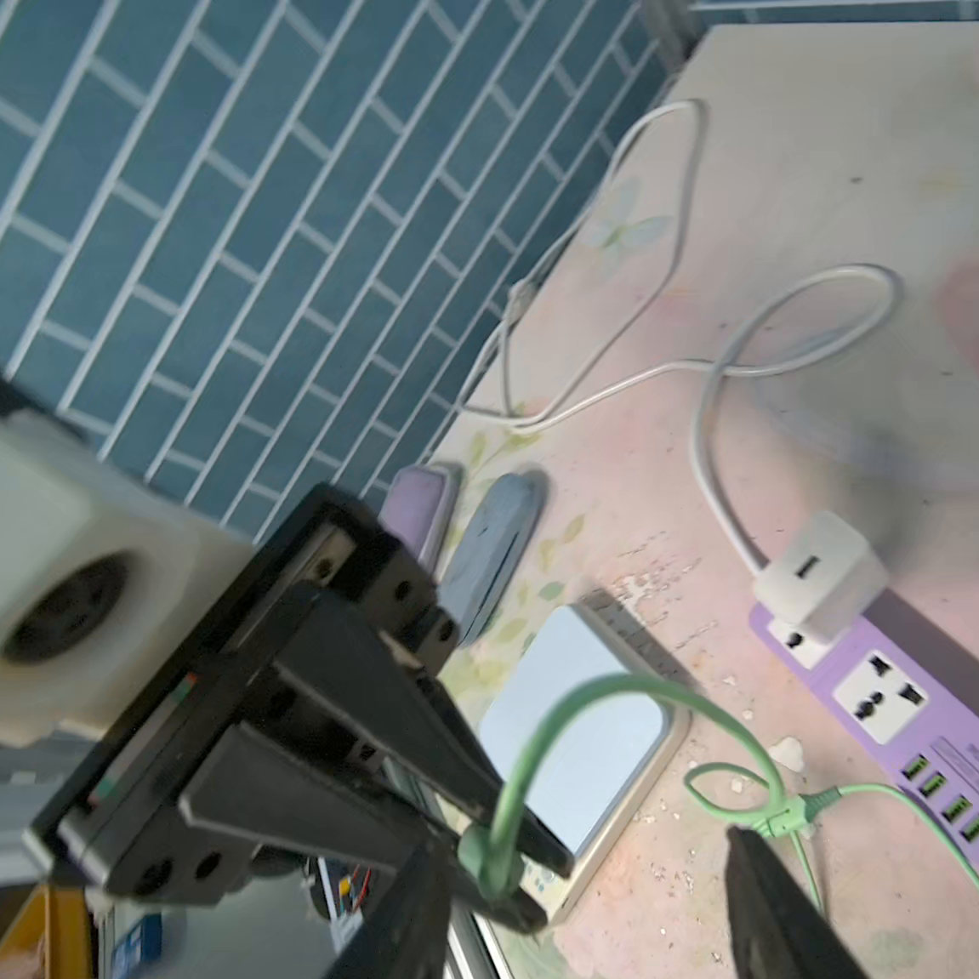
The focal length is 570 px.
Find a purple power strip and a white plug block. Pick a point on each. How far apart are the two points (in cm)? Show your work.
Purple power strip: pixel (919, 731), depth ≈ 28.4 cm
White plug block: pixel (816, 586), depth ≈ 28.0 cm
Gap in the image plane ≈ 8.5 cm
Depth gap = 28.4 - 28.0 = 0.4 cm
Straight-line distance = √(gap in the image plane² + depth gap²) = √(8.5² + 0.4²) = 8.5 cm
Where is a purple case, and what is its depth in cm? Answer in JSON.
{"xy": [420, 501], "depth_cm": 60.5}
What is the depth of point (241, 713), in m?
0.125
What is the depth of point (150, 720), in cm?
12.5
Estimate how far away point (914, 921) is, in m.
0.286
